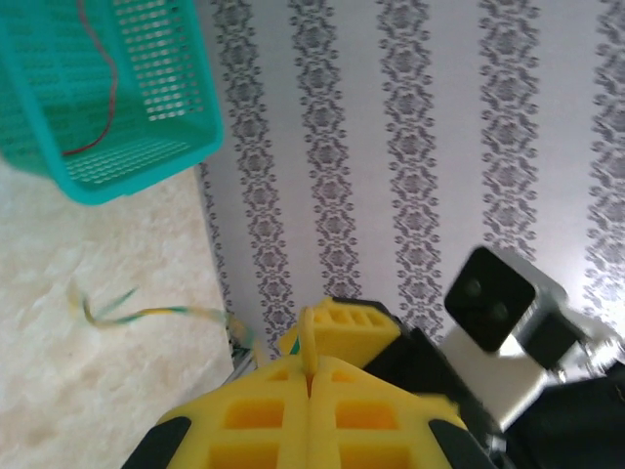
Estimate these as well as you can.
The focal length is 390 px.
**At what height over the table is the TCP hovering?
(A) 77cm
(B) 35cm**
B

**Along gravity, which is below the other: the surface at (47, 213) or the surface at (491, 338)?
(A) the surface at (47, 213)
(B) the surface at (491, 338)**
A

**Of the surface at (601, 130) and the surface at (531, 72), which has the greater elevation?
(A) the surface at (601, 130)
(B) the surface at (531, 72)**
A

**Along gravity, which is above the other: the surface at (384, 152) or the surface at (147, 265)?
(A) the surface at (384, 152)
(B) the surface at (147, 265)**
A

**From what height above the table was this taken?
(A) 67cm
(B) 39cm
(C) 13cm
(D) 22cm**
B

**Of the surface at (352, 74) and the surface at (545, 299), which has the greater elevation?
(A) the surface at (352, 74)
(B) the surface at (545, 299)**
B

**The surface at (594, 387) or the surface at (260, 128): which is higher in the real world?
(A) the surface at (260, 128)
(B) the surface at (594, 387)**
B

